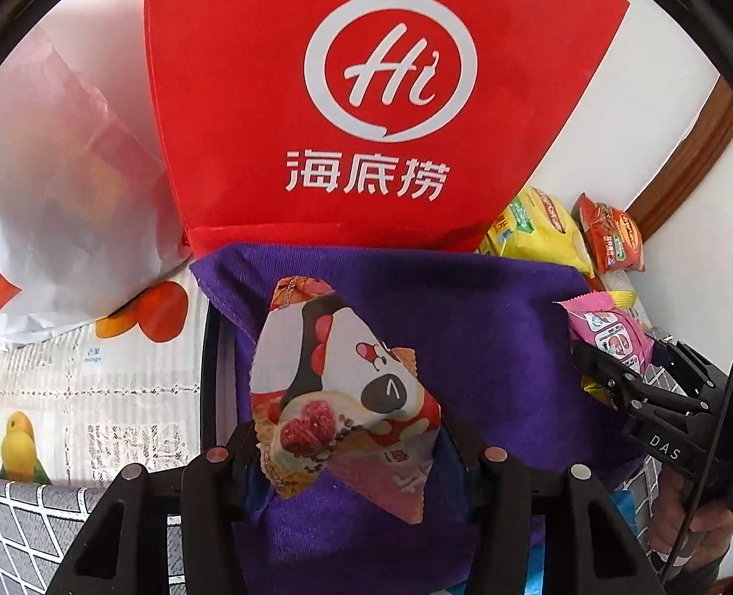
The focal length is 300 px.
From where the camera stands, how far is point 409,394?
78 mm

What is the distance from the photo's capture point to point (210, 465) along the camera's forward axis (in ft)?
0.21

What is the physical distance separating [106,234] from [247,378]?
125mm

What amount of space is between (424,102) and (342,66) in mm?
46

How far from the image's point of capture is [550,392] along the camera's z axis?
0.686ft

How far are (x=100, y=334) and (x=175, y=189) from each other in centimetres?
12.5

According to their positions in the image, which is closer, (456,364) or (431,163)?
(431,163)

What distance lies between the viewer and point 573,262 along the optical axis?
0.936ft

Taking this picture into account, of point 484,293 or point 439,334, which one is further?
point 484,293

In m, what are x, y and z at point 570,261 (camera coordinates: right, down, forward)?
(0.227, -0.044, 0.282)

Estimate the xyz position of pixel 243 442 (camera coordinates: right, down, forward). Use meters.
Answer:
(-0.036, 0.042, 0.077)

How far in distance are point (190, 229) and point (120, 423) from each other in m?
0.13

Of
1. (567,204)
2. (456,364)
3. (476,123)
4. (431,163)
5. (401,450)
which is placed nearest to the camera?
(401,450)

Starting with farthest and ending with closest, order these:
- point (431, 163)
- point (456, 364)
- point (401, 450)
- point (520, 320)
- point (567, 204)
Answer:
point (567, 204) > point (520, 320) > point (456, 364) > point (431, 163) > point (401, 450)

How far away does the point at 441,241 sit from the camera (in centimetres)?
22.0

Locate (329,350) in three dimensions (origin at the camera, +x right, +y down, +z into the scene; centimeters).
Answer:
(-1.0, 1.4, 7.8)

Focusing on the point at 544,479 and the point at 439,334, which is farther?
the point at 439,334

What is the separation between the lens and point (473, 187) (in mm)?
182

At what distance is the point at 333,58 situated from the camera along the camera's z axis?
103mm

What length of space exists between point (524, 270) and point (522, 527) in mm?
236

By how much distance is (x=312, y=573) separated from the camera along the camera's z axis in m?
0.11

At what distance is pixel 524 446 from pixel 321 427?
186mm

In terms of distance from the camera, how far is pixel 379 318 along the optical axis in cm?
21.1
